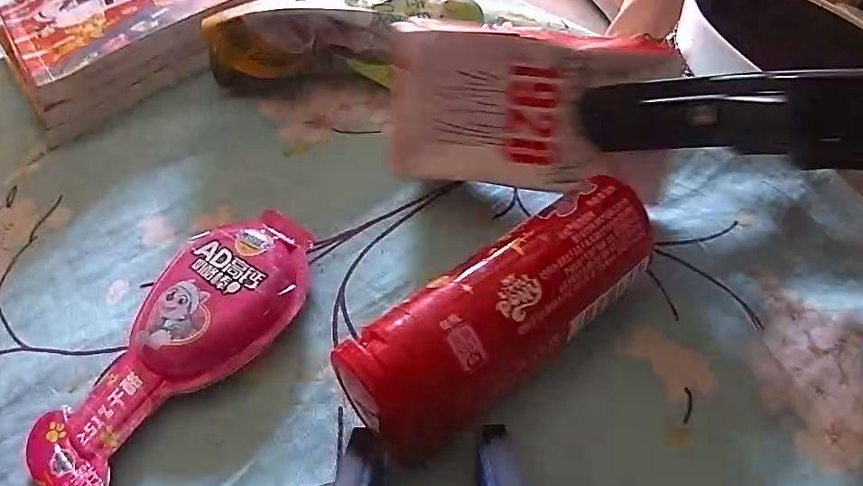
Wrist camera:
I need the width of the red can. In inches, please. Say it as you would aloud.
one inch

